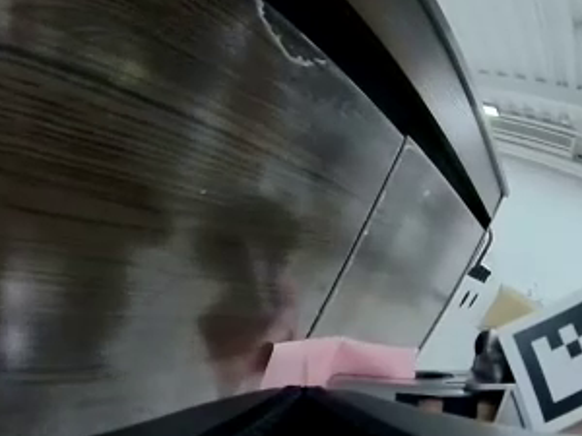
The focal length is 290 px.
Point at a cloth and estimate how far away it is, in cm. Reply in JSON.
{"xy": [336, 363], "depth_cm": 21.5}
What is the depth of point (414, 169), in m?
0.235
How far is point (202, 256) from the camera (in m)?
0.142
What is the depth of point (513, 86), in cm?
272.5
